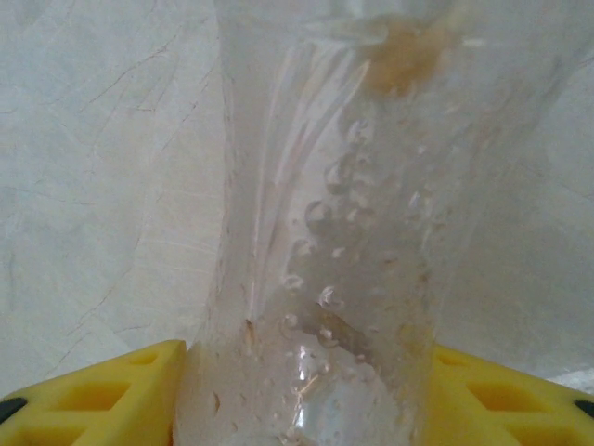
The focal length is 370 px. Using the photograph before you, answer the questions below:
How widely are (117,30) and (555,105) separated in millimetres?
146

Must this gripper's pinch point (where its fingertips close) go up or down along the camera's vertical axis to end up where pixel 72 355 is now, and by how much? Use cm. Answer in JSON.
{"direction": "down", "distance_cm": 3.7}

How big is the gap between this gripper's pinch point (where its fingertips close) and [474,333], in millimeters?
53

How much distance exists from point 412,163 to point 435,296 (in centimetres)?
4.0

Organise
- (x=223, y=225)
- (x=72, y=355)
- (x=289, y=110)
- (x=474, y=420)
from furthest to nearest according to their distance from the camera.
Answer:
(x=72, y=355)
(x=223, y=225)
(x=289, y=110)
(x=474, y=420)

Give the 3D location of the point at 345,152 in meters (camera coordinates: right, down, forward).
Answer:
(0.016, -0.021, 0.108)

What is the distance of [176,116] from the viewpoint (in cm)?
13.4

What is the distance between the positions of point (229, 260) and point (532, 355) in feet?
0.328

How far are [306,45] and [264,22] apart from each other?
0.016m

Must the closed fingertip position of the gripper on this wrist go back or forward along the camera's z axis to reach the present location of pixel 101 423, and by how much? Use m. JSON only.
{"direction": "back", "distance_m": 0.036}

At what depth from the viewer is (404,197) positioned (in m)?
0.105

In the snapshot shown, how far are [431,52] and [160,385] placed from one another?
0.333 feet

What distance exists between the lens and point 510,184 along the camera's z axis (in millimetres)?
94

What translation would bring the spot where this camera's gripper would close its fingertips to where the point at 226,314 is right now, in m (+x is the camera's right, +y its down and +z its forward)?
(-0.027, 0.000, 0.050)

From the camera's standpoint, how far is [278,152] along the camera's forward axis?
0.118m

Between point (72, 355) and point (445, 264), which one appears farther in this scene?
point (72, 355)

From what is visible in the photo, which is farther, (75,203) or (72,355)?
(72,355)

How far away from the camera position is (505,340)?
0.102 metres

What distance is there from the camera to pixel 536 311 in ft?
0.318

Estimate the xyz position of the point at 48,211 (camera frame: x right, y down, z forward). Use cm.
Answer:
(-12.1, -0.6, 18.0)

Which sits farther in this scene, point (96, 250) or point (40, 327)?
point (40, 327)

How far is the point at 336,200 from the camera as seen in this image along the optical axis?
0.360 ft

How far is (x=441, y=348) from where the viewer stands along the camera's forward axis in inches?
3.28

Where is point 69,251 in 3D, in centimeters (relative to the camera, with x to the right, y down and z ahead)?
(-11.1, 1.3, 18.0)

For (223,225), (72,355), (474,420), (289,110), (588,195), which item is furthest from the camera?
(72,355)

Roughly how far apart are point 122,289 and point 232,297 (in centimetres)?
6.2

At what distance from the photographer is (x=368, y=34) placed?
0.326 ft
